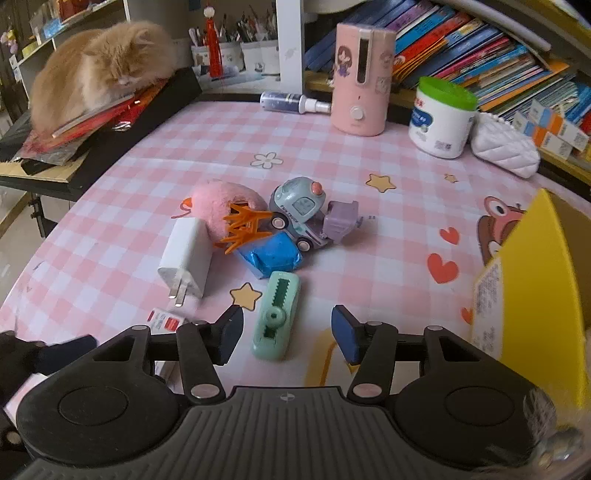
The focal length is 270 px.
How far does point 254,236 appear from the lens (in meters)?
0.219

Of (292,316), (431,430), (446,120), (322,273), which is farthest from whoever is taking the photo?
(446,120)

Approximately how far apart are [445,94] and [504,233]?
0.614 ft

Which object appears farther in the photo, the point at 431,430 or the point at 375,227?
the point at 375,227

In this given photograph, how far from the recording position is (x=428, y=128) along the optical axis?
1.036 ft

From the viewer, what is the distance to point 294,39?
0.352m

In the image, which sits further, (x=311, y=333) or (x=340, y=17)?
(x=340, y=17)

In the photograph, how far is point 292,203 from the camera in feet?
0.688

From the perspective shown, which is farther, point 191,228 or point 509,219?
point 509,219

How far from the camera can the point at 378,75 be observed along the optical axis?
297mm

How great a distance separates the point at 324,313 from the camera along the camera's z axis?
20.5cm

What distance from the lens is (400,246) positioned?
24.2 centimetres

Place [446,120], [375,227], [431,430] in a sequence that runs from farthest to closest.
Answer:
[446,120] → [375,227] → [431,430]

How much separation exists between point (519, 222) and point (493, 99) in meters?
0.400

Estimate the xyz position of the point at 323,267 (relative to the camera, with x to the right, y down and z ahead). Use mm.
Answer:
(33, 18, 231)

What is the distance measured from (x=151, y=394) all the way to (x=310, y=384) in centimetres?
14.2

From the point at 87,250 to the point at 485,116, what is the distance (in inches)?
23.00

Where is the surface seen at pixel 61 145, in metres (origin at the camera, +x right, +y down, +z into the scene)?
(-0.359, -0.162, 0.316)

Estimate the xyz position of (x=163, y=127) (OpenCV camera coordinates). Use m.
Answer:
(-0.215, -0.211, 0.426)

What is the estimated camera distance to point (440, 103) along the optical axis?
28.1cm

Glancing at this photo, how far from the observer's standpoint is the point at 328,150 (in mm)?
346

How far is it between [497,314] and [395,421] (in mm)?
162

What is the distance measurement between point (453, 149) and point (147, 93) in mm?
508
